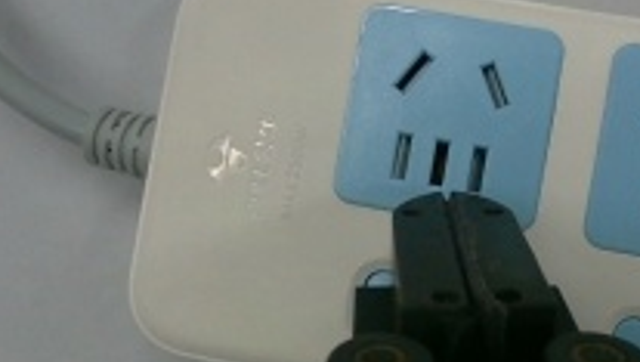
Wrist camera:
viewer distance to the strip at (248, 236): 117 mm
